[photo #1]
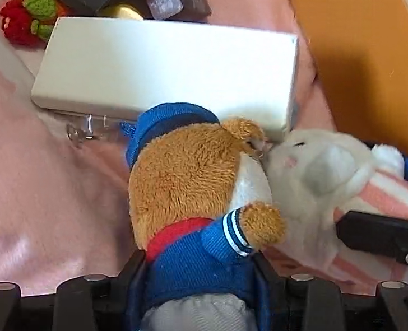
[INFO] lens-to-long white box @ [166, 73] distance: 21.1 cm.
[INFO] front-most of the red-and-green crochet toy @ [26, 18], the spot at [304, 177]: The spot at [304, 177].
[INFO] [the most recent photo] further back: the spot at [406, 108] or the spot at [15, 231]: The spot at [406, 108].
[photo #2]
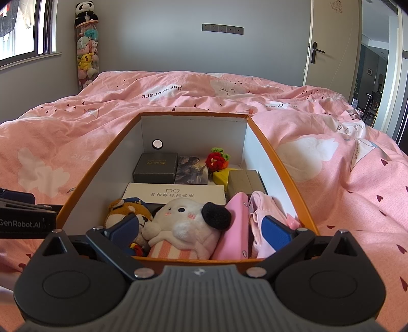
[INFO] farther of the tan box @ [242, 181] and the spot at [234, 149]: The spot at [234, 149].
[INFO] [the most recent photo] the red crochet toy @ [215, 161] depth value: 34.7 cm.
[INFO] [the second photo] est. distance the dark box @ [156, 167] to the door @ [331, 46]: 233.6 cm.
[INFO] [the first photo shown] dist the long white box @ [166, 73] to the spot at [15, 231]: 10.9 cm.
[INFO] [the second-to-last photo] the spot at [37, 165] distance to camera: 17.5 cm.
